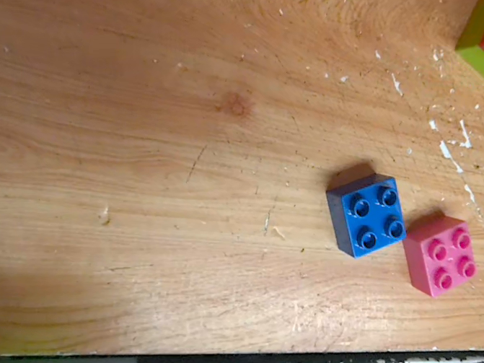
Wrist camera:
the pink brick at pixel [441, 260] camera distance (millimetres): 261
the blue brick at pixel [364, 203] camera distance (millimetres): 240
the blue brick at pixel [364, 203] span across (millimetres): 35
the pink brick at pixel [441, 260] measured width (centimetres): 3.6
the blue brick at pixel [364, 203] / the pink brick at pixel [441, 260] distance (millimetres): 56
